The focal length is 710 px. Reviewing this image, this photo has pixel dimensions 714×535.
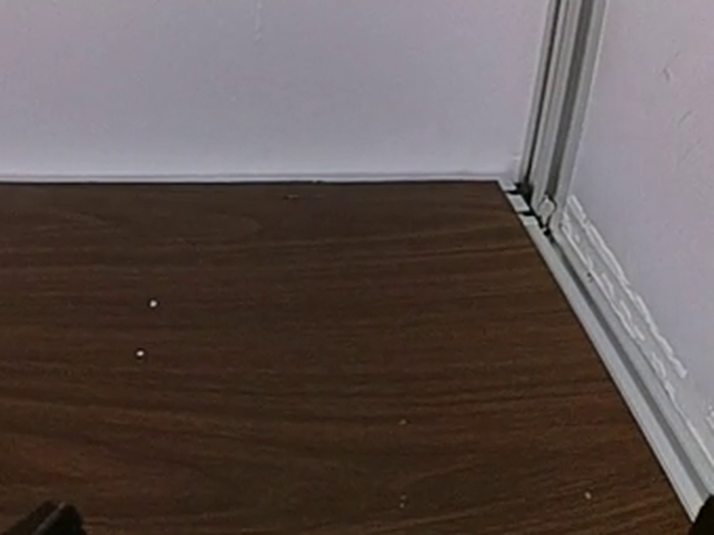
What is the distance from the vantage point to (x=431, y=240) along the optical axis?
423mm

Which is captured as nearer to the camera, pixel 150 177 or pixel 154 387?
pixel 154 387

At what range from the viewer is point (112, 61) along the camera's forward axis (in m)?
0.43

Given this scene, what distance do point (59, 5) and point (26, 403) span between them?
256 mm

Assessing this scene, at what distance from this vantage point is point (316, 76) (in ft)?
1.49

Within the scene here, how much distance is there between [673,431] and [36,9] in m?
0.44

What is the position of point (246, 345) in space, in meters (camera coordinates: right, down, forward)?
(-0.052, 0.037, 0.337)

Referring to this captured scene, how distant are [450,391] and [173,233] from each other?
191mm

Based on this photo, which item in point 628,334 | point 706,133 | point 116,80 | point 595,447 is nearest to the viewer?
point 595,447

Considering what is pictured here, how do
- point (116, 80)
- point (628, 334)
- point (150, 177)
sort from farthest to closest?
point (150, 177) > point (116, 80) > point (628, 334)

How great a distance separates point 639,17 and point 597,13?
0.151 ft

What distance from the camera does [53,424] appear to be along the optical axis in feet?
0.93

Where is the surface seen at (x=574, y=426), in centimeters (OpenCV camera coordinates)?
(9.6, 7.3, 30.4)

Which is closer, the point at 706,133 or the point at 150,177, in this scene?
the point at 706,133

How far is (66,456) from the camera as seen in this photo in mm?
269

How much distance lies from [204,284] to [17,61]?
0.672ft

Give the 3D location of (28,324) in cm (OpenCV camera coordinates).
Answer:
(-16.4, 3.2, 33.2)

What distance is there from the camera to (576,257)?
16.88 inches

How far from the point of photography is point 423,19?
44.2 centimetres

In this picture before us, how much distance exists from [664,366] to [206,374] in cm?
23.2

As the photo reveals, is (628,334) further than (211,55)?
No

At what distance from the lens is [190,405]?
302 mm

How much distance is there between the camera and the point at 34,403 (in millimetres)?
290
